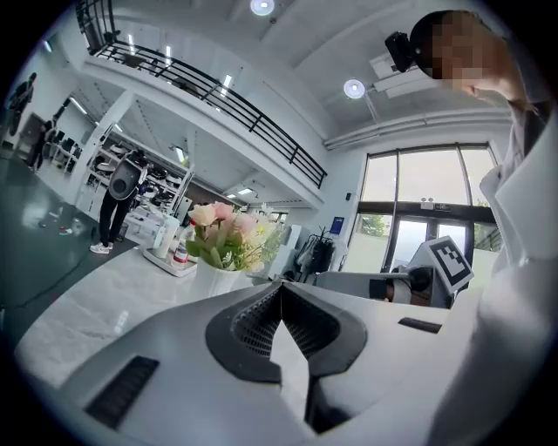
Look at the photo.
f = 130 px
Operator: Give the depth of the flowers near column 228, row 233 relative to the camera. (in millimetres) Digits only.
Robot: 205
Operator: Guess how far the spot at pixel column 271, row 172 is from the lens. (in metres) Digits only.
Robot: 2.896
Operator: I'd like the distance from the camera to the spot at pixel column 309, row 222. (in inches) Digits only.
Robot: 155.9
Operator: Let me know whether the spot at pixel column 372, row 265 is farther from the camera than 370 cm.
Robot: nope
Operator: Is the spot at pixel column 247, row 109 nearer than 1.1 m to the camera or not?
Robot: nope
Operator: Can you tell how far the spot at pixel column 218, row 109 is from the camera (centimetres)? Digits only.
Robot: 233.6
